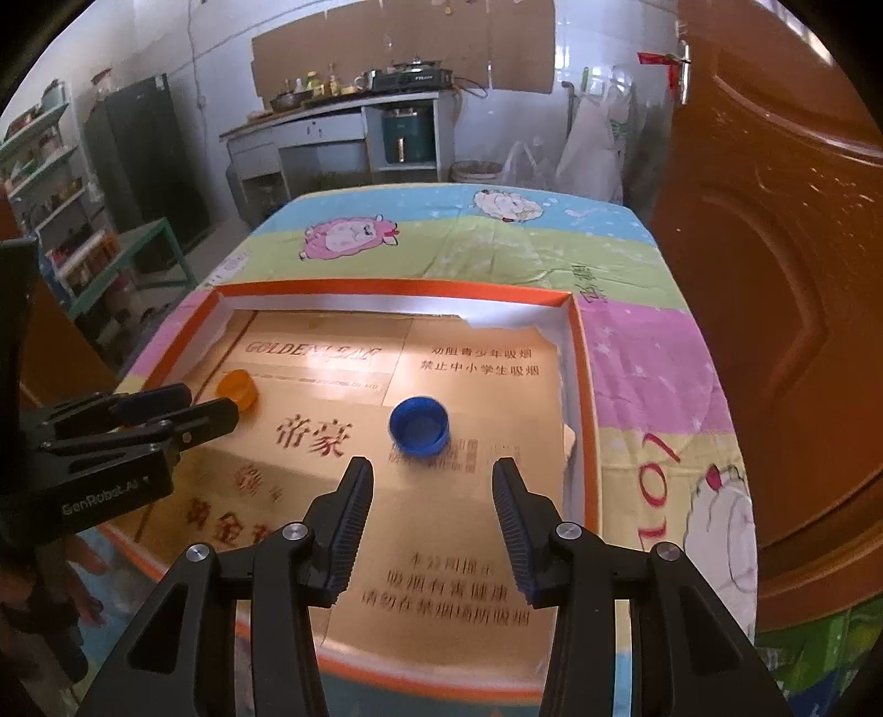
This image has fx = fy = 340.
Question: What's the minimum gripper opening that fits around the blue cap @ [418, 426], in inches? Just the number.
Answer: 1.2

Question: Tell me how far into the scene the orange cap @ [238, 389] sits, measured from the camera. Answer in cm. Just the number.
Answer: 19.8

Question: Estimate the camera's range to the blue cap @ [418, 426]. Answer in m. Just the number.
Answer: 0.176

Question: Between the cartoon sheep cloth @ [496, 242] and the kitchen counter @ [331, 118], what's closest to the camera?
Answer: cartoon sheep cloth

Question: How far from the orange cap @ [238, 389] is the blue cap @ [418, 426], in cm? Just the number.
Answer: 12.4

